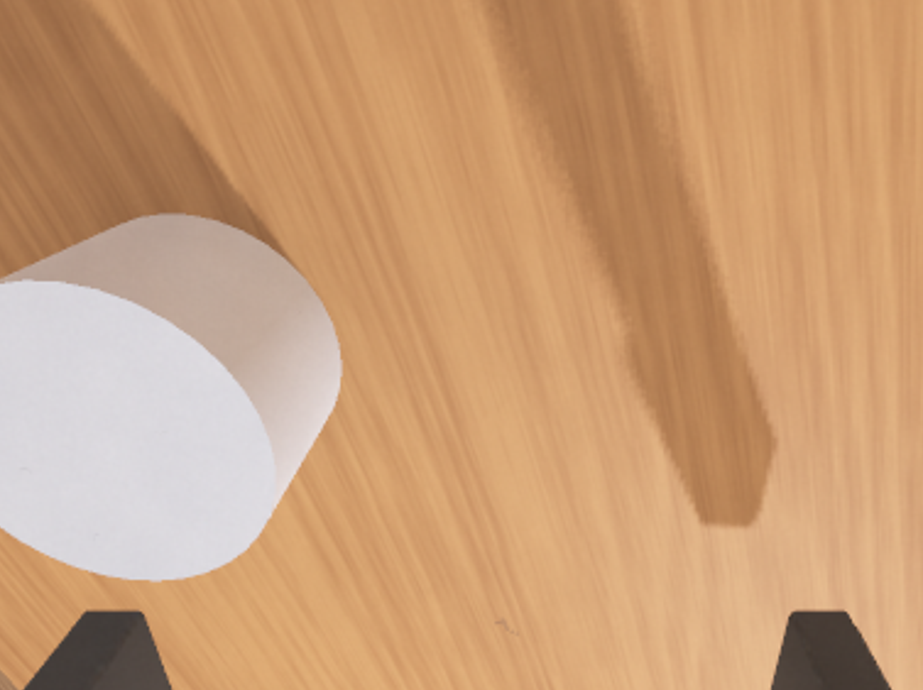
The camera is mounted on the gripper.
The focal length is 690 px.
Input: I need the distance between the fingertips and the cap at 133,395.
Output: Around 6.1 cm to the cap at 133,395.
Input: How far off is the spot at pixel 167,113 from the hand's fingertips?
Output: About 8.7 cm.
Input: How far is the spot at pixel 640,617 from the end effector fingertips?
Output: I'd put it at 3.9 cm.
